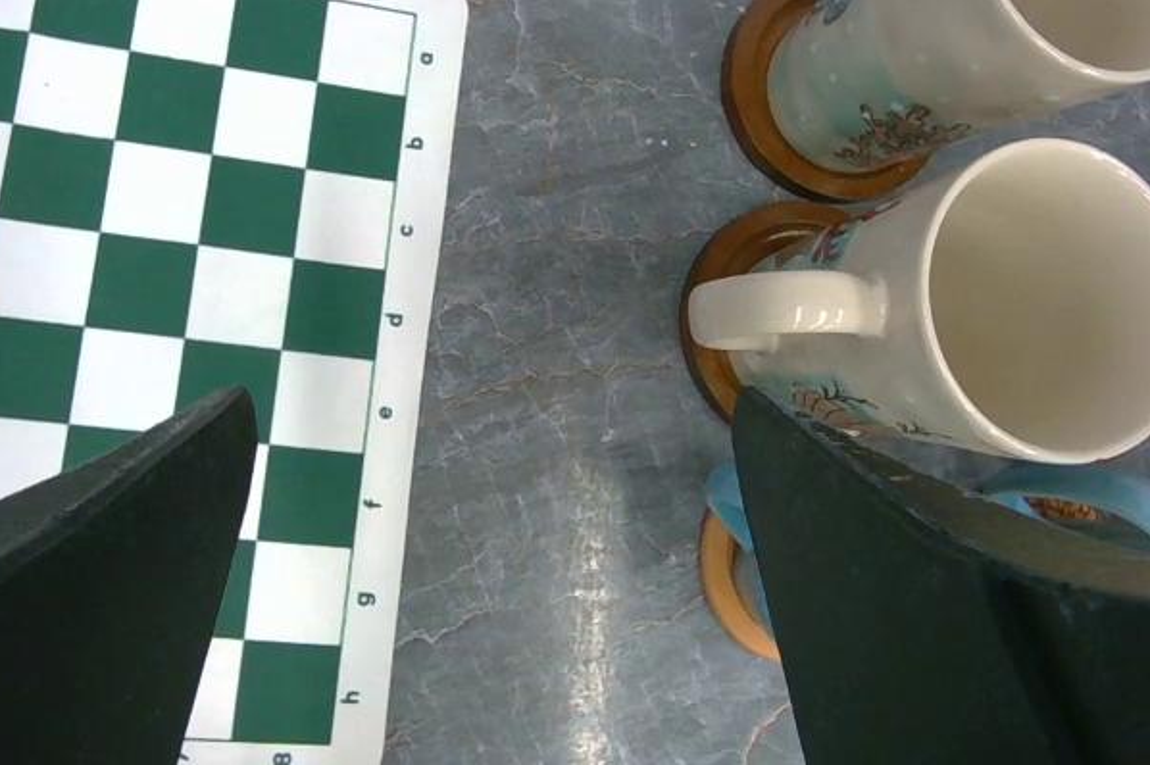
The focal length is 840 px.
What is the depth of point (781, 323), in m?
0.231
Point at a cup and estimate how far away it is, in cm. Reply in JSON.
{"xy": [974, 321], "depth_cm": 30.0}
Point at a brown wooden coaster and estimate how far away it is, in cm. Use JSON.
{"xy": [737, 616], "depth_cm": 34.6}
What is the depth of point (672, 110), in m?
0.373
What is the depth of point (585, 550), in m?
0.345
